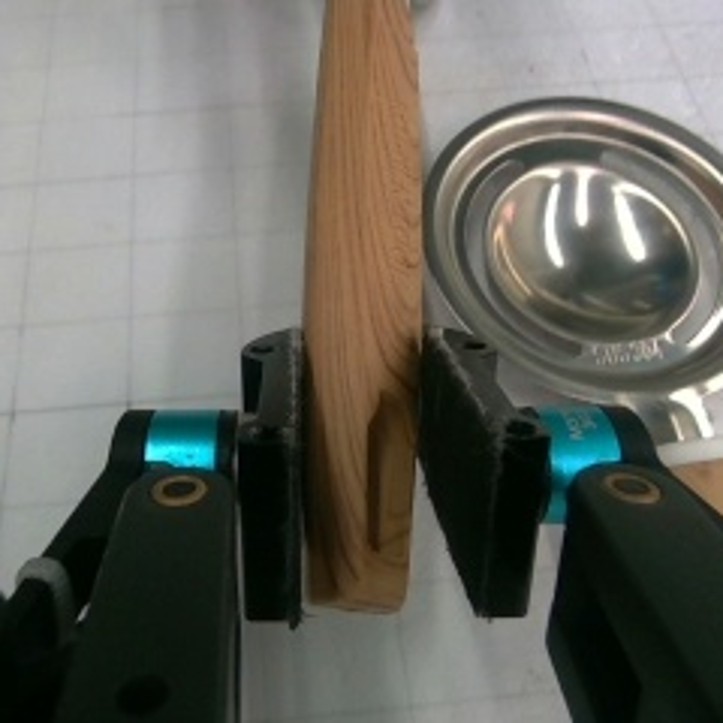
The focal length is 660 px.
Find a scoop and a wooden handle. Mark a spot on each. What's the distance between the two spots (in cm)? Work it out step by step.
Scoop: at (604, 251), depth ≈ 13.5 cm
Wooden handle: at (363, 320), depth ≈ 8.9 cm
Gap across the image ≈ 5.7 cm
Depth gap = 13.5 - 8.9 = 4.6 cm
Total distance = √(gap across the image² + depth gap²) = √(5.7² + 4.6²) = 7.3 cm
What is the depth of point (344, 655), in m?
0.11
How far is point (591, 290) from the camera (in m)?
0.13
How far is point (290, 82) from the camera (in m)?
0.17
